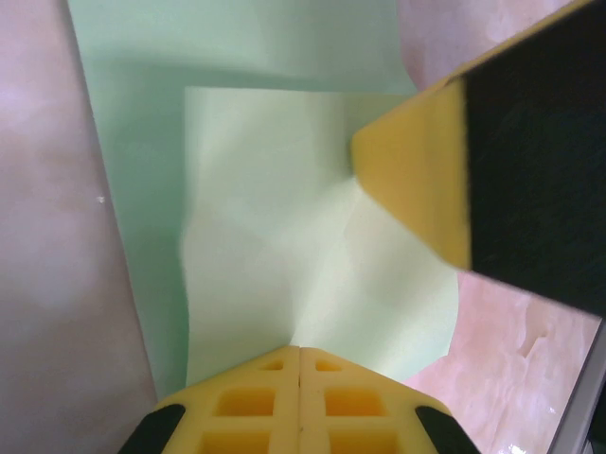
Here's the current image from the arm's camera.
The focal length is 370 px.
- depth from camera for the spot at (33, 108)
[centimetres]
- ~6.2 centimetres
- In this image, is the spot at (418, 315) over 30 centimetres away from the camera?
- no
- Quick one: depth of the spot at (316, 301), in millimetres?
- ~101 millimetres
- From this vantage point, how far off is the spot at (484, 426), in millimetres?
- ~160 millimetres
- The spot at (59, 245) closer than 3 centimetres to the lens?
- no
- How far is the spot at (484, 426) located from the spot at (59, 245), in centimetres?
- ~17.6 centimetres
